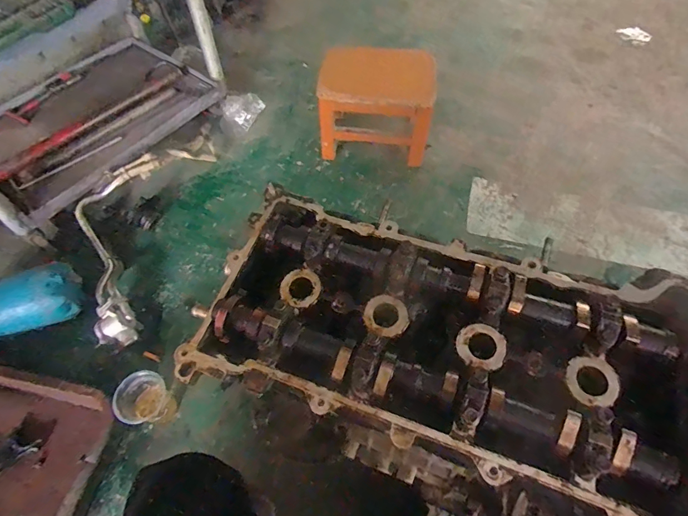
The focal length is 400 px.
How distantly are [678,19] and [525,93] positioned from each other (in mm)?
861

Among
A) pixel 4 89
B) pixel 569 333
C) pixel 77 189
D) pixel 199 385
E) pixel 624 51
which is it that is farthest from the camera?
pixel 624 51

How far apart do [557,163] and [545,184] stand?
9.8 centimetres

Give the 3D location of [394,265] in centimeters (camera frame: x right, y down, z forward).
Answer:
(4.8, 0.7, 37.3)

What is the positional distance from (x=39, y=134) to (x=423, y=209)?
108.8 centimetres

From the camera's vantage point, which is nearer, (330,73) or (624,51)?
(330,73)

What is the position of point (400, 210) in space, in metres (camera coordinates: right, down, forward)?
(0.154, -0.130, 1.076)

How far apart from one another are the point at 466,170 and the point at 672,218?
55.2 cm

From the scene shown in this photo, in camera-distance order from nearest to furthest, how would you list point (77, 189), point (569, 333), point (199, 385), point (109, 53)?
point (569, 333)
point (199, 385)
point (77, 189)
point (109, 53)

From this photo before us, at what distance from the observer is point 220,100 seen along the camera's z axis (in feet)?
3.94

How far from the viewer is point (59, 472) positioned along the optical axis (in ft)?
2.50

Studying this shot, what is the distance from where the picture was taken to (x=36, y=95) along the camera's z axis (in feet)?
3.65

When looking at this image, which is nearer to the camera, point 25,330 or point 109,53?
point 25,330

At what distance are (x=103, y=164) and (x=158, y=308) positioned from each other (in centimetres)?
40.4

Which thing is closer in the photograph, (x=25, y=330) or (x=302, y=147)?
(x=25, y=330)

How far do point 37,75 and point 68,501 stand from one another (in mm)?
1132

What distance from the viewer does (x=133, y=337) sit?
2.838 ft

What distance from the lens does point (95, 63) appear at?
1187 millimetres

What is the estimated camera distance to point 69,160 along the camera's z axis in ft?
3.21

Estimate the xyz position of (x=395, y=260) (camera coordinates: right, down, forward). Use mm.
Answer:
(49, 2, 375)

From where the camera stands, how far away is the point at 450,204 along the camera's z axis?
108.9cm

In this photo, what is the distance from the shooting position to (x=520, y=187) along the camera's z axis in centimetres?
115.8

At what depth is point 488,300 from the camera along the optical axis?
34.1 cm
